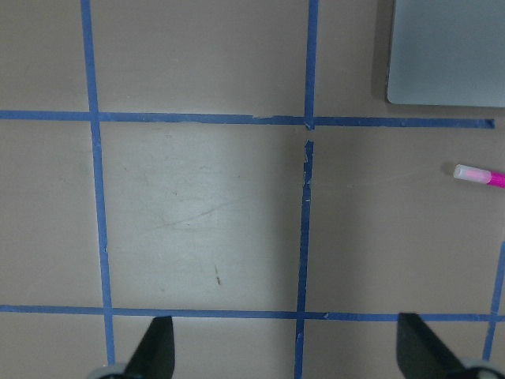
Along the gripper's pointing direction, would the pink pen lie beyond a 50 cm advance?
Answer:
no
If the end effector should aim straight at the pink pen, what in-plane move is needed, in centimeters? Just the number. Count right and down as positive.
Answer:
[22.3, -4.9]
